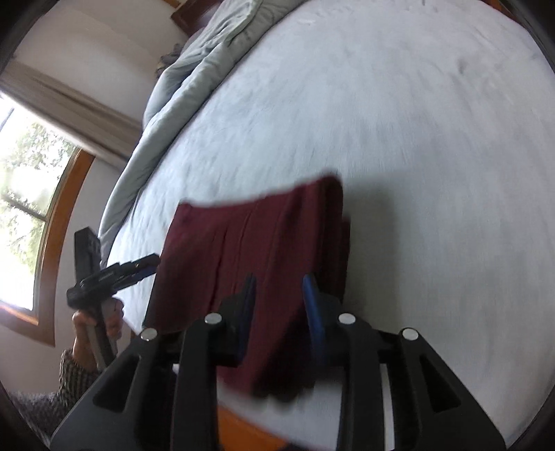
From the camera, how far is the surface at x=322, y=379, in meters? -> Around 0.16m
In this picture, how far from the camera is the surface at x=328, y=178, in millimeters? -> Around 177mm
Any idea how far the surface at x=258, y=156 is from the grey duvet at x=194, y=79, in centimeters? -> Around 66cm
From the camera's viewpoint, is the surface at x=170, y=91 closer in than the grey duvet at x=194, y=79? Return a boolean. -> False
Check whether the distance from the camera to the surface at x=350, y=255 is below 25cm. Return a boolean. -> True
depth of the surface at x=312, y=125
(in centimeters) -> Around 29cm
